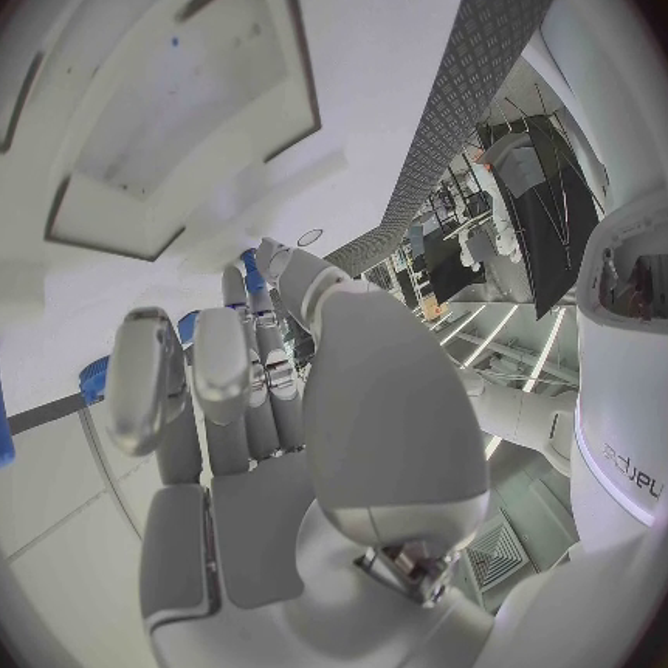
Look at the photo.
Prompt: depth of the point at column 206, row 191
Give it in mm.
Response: Looks like 58mm.

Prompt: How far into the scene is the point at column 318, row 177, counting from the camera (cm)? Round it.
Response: About 10cm.

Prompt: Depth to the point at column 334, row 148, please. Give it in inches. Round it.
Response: Maybe 3in.

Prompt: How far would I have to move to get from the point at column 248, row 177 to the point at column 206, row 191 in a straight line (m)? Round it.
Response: Estimated: 0.02m.

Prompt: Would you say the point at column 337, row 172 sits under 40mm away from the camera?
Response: No.

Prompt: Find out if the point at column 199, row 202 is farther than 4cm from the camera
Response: Yes.

